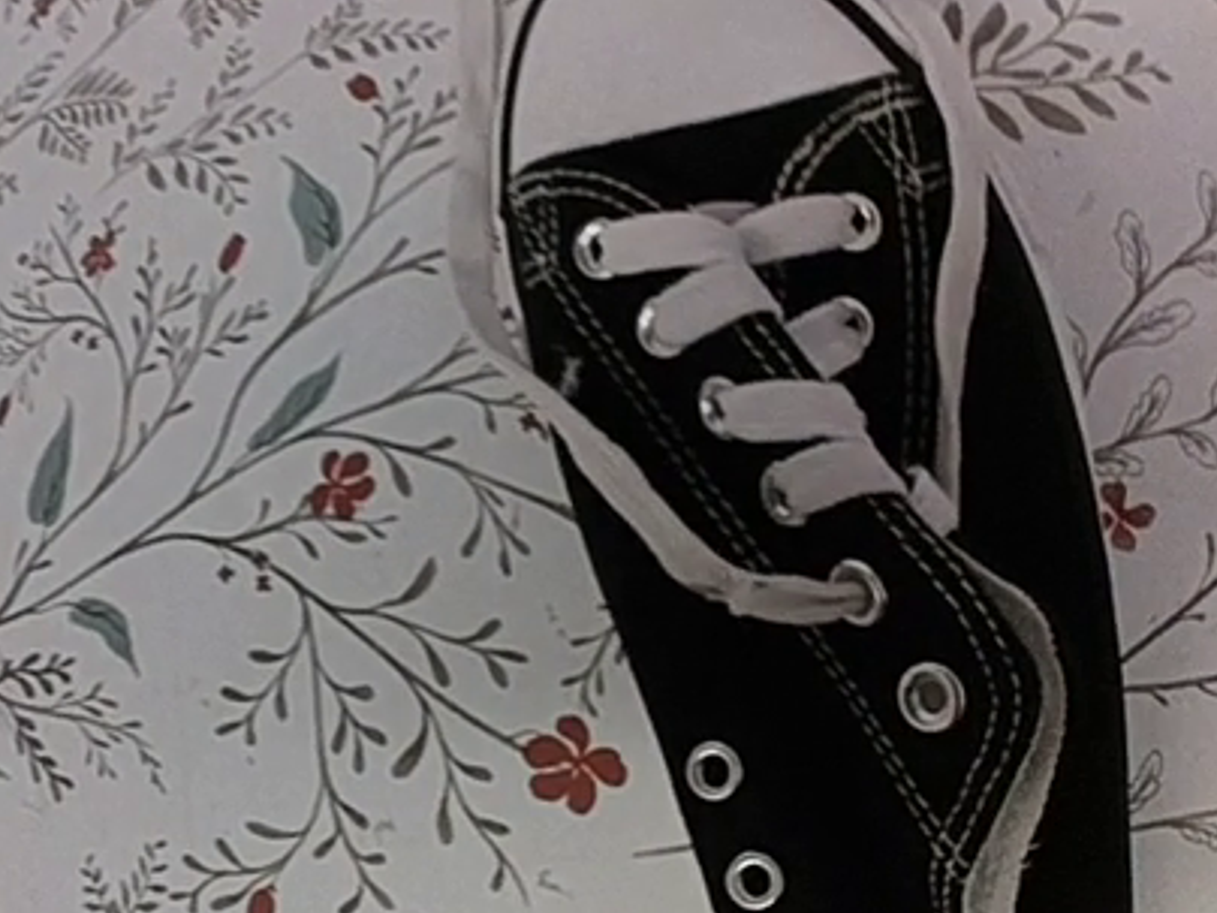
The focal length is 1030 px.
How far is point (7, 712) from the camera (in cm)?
23.7
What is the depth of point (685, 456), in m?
0.15
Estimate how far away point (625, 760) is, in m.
0.18
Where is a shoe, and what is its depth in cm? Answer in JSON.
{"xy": [790, 360], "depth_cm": 14.2}
